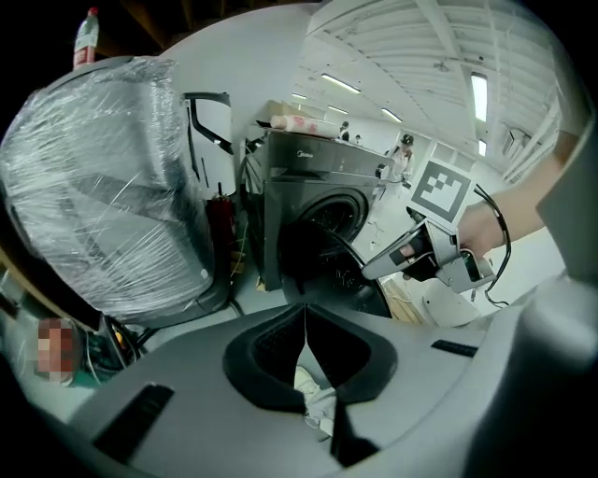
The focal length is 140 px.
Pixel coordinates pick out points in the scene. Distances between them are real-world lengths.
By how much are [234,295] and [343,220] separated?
2.570ft

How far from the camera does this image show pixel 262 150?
35.8 cm

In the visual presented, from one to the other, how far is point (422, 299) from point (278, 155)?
81.72 inches

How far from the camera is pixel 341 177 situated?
1.522 ft

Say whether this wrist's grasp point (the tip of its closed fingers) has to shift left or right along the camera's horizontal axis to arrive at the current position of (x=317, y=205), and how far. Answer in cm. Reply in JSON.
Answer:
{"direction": "right", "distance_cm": 5.4}

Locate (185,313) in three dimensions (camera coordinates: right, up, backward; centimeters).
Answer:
(-56.5, -38.3, -52.6)

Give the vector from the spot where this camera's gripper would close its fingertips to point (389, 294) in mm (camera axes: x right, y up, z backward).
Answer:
(892, -548, -1121)

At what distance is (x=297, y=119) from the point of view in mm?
296

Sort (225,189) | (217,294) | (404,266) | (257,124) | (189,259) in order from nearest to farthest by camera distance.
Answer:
(404,266) → (189,259) → (257,124) → (217,294) → (225,189)

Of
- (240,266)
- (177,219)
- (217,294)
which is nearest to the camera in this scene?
(177,219)

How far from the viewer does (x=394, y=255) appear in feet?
0.52

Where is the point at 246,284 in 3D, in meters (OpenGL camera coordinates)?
(-0.356, -0.321, -0.864)

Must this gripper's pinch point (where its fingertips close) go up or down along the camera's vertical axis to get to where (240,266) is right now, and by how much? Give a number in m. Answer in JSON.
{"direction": "down", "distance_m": 0.167}

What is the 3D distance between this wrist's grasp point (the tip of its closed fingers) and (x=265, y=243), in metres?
0.46

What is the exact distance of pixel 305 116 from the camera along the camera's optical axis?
1.02 m

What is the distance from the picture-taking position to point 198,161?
2.711ft

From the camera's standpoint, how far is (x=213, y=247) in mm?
711

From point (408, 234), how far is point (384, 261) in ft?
0.15

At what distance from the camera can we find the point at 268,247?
570mm

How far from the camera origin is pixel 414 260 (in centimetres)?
14.3

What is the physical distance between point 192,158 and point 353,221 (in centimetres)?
115.5

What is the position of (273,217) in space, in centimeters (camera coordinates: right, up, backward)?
(-9.3, 6.0, -47.5)

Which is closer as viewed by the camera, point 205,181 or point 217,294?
point 217,294

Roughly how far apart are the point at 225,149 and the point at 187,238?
2.827 feet

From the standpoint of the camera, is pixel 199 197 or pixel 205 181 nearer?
pixel 199 197

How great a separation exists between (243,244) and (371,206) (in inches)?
36.68
